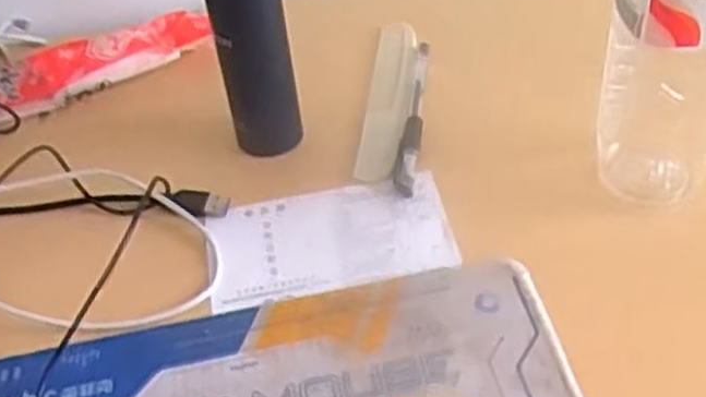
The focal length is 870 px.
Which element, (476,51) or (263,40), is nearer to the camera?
(263,40)

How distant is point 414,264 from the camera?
1.514ft

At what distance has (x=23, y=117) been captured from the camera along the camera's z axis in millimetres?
579

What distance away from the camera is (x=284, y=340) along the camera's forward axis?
428 millimetres

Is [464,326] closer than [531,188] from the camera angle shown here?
Yes

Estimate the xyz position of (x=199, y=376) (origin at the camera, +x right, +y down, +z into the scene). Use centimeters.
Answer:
(-7.4, 8.6, 42.0)

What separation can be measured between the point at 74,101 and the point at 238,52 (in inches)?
6.31

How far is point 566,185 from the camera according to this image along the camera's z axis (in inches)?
19.66

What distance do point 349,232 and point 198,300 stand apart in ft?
0.294

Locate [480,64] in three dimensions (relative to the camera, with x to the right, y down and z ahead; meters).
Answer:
(0.086, -0.090, 0.579)

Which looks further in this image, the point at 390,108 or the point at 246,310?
the point at 390,108

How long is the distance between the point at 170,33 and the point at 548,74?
0.260 m

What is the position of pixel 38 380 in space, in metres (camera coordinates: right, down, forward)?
(-0.149, 0.087, 0.422)

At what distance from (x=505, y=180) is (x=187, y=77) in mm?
236

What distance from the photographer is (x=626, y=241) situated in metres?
0.473

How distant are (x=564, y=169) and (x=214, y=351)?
8.96 inches

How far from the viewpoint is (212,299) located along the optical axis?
17.99 inches

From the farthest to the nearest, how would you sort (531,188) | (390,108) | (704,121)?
(390,108) > (531,188) > (704,121)

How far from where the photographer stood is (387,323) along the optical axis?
1.407ft

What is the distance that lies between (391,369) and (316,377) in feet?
0.116

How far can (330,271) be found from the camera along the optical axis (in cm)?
46.3

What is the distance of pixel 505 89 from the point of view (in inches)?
21.96

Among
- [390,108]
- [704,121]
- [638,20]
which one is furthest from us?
[390,108]
